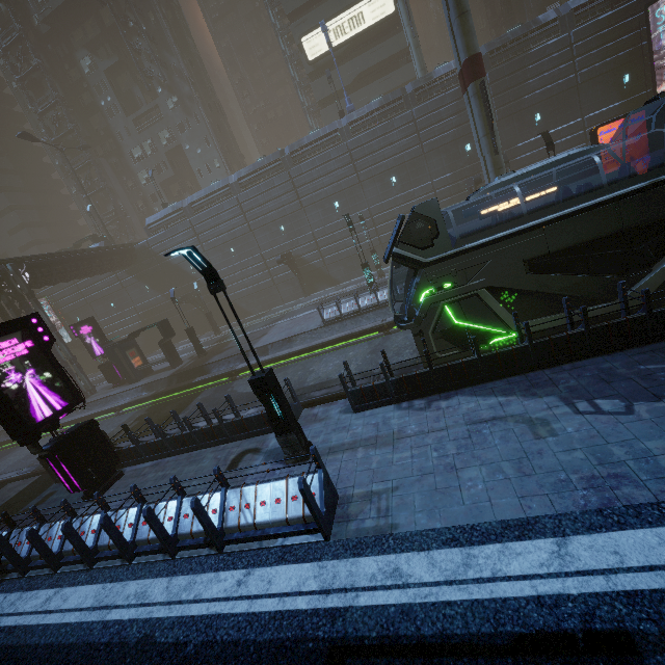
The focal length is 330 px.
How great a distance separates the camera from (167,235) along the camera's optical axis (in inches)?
1425

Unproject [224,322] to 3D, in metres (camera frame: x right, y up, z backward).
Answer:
(-12.56, 1.15, -38.84)

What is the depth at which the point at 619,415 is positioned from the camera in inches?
237

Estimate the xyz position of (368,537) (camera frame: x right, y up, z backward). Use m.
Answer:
(0.61, -3.49, -5.65)

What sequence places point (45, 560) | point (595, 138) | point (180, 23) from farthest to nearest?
point (180, 23), point (595, 138), point (45, 560)

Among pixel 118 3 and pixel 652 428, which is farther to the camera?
pixel 118 3

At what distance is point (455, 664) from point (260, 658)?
8.57ft

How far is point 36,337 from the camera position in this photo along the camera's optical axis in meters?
10.5

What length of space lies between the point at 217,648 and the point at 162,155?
56699 millimetres

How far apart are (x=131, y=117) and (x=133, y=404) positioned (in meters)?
44.2

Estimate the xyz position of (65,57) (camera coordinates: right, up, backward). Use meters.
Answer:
(-36.32, 37.45, -45.31)

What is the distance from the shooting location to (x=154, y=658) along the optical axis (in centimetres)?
511

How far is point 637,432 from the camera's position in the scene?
5.56 metres

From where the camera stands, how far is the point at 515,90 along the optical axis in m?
26.5

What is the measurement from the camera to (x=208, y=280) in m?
7.27

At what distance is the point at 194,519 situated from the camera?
23.3ft

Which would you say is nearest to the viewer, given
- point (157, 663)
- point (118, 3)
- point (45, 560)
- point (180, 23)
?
point (157, 663)

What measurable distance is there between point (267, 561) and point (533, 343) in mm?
7409

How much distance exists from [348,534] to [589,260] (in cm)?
867

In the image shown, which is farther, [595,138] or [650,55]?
[650,55]

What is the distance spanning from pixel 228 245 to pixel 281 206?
24.2 ft

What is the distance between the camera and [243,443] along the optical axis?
34.3 ft

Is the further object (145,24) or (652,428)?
(145,24)
